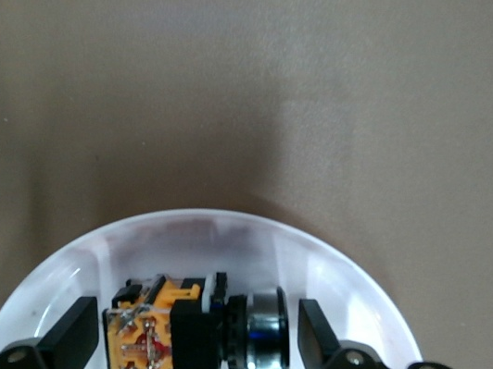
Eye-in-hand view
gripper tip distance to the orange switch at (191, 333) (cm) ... 4
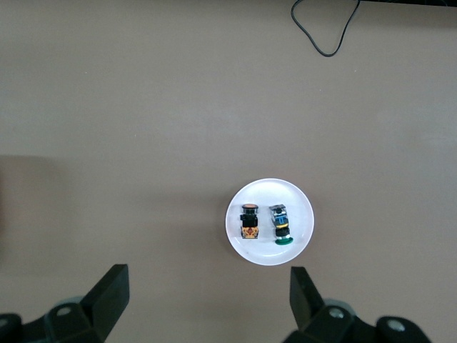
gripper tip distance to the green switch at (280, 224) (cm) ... 41
